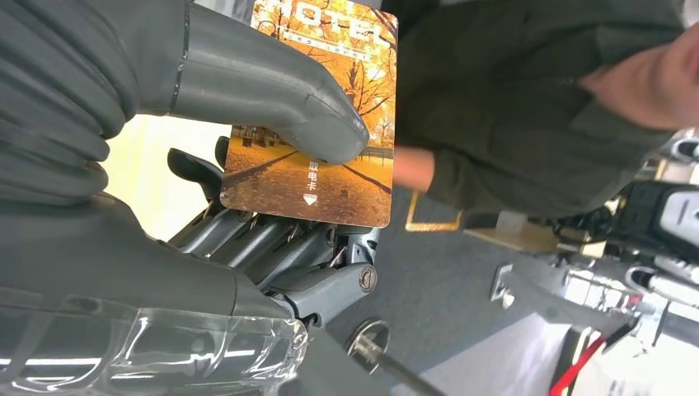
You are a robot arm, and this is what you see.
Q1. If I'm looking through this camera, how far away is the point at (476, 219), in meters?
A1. Approx. 2.528 meters.

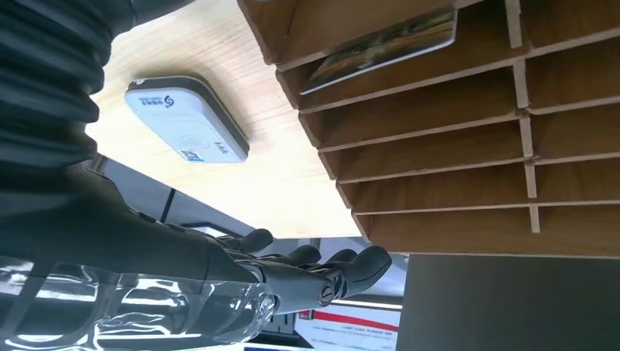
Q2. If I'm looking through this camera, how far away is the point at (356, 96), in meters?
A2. Approx. 0.149 meters.

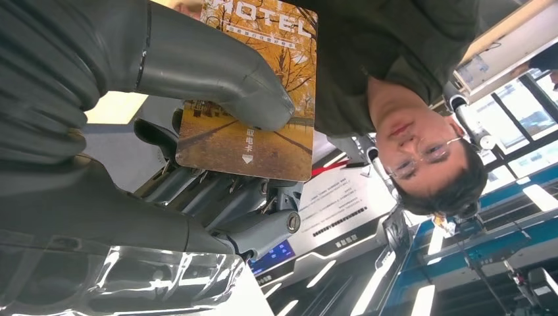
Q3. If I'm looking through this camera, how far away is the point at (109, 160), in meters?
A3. Approx. 2.415 meters.

